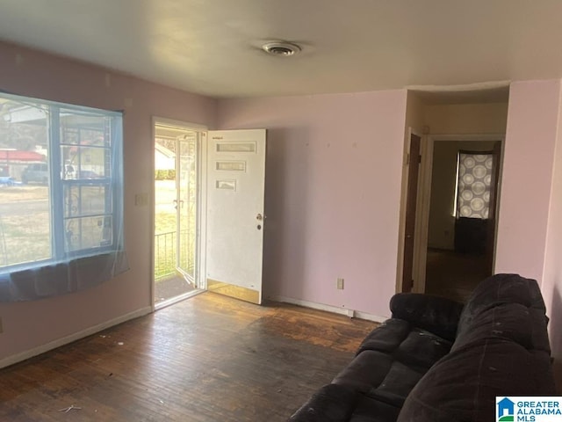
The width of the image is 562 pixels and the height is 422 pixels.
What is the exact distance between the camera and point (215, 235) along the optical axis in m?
4.86

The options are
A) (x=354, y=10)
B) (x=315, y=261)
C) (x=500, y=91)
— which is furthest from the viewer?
(x=315, y=261)

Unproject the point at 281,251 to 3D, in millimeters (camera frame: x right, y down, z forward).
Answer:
(5, 470, 4641)

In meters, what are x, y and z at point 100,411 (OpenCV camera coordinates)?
(-1.12, 1.24, 2.49)

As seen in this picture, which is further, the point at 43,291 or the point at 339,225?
the point at 339,225

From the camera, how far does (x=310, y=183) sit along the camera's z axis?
4.39m

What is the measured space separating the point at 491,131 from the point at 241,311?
10.8 feet

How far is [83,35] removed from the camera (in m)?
2.52

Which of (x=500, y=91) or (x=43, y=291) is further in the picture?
(x=500, y=91)

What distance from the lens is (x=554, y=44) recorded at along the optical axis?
2.35 m

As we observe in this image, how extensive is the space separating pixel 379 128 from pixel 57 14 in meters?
2.83

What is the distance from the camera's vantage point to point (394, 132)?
3.89m

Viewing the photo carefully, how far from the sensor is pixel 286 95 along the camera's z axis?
4.38 meters

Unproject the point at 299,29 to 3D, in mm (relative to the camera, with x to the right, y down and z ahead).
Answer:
(104, -1003, 2229)

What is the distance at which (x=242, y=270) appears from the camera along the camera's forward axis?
183 inches

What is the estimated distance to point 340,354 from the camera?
11.0 feet

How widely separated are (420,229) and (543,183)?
156cm

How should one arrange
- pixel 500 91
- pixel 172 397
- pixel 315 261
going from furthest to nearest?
pixel 315 261
pixel 500 91
pixel 172 397

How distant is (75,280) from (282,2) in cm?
272

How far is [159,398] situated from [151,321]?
1.42 meters

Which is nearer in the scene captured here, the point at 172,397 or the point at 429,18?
the point at 429,18

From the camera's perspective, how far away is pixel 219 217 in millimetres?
4789

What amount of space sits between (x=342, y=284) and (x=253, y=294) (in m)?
1.03
